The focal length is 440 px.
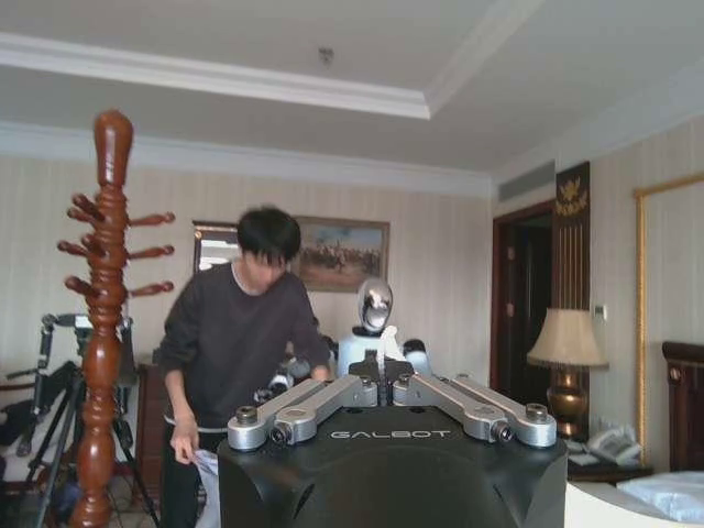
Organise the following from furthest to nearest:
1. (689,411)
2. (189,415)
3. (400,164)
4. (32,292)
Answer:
1. (400,164)
2. (32,292)
3. (689,411)
4. (189,415)

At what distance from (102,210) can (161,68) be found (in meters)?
1.743

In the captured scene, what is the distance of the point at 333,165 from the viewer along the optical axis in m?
3.642

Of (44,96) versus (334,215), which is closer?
(44,96)

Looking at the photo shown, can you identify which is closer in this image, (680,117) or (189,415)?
(189,415)

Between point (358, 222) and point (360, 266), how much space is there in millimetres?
369

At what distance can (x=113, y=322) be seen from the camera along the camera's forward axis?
1.054m

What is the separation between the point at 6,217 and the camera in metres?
3.104

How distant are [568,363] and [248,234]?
1.935 m

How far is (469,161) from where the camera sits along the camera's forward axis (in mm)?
3619

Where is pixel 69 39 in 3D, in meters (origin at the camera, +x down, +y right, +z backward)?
(-1.203, -1.482, -2.233)

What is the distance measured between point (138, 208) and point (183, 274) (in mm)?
609

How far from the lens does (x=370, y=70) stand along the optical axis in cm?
245.7

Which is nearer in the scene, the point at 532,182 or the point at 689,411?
the point at 689,411

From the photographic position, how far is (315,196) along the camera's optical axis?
3596 millimetres

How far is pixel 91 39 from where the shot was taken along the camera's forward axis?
2226mm

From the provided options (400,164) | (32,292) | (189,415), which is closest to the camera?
(189,415)

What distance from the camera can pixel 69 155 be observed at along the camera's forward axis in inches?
126.70

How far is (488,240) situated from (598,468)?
7.295ft

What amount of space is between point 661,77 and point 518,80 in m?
0.705

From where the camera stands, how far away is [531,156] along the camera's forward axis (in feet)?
10.832

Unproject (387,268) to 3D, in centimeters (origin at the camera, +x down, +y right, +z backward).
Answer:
(-0.9, 28.2, -369.0)

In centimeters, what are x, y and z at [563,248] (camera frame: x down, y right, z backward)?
(-14.8, 140.6, -290.1)
